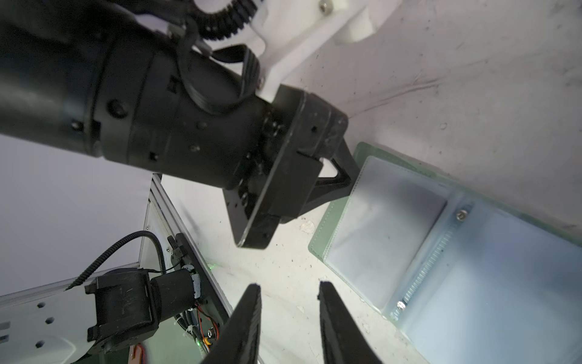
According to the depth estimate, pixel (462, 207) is 12.7 cm from the camera.
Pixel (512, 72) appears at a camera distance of 11.3 cm.
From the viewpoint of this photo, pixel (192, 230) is 37.4 cm away.
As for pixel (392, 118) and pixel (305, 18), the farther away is pixel (392, 118).
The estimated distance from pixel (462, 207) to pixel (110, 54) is 18.6 cm.
